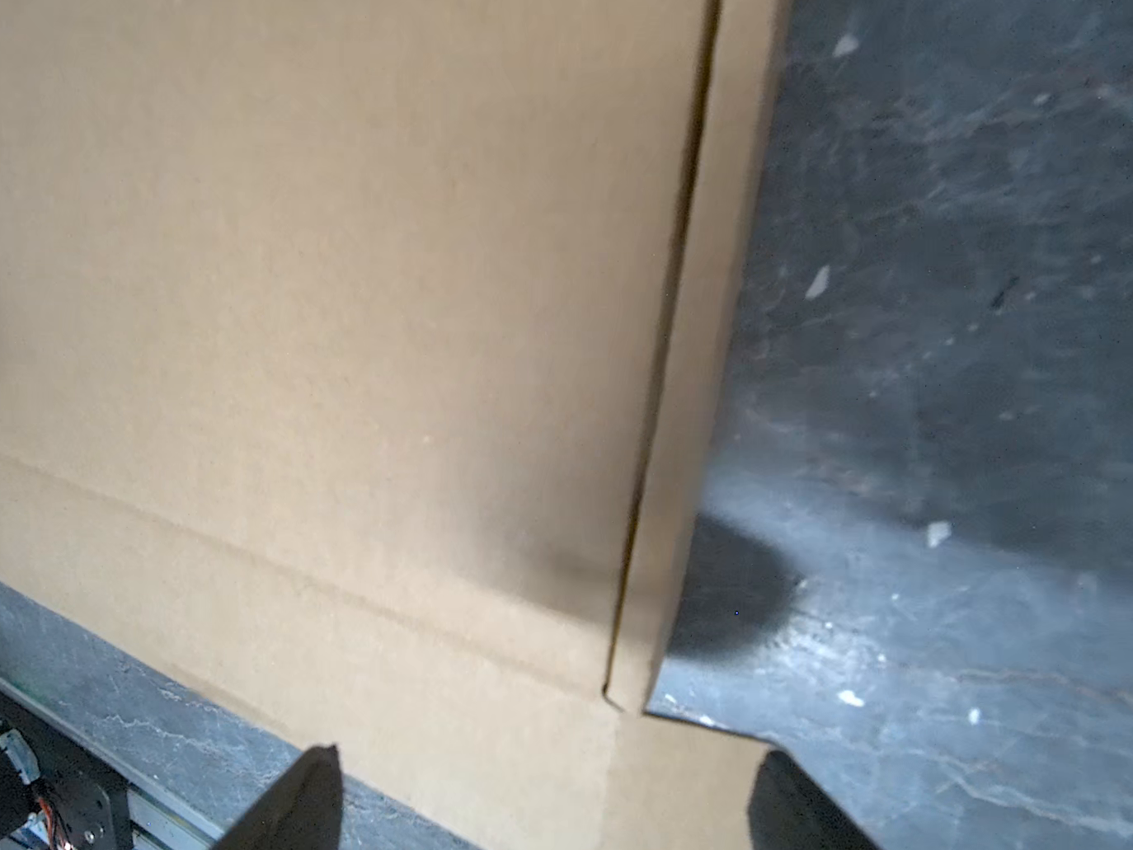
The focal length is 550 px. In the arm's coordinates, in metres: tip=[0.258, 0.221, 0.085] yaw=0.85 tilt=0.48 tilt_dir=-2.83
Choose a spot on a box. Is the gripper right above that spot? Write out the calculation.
Box: pixel (303, 260)
Where the gripper would land: (606, 685)
Error right in the image ≈ -0.071 m
Error up in the image ≈ 0.082 m
Image right, in the arm's axes = (cos(yaw), sin(yaw)) = (cos(0.85), sin(0.85)) = (0.660, 0.751)
Image up, in the arm's axes = (-sin(yaw), cos(yaw)) = (-0.751, 0.660)
Move = error right * image right + error up * image up = -0.071 * (0.660, 0.751) + 0.082 * (-0.751, 0.660) = (-0.108, 0.001) m
Goal = tip + move = (0.258, 0.221) + (-0.108, 0.001) = (0.150, 0.222) m
Distance to move = sqrt((-0.108)^2 + 0.001^2) = 0.108 m
Lined up (within 0.02 m)? 0.108 >= 0.02, so no
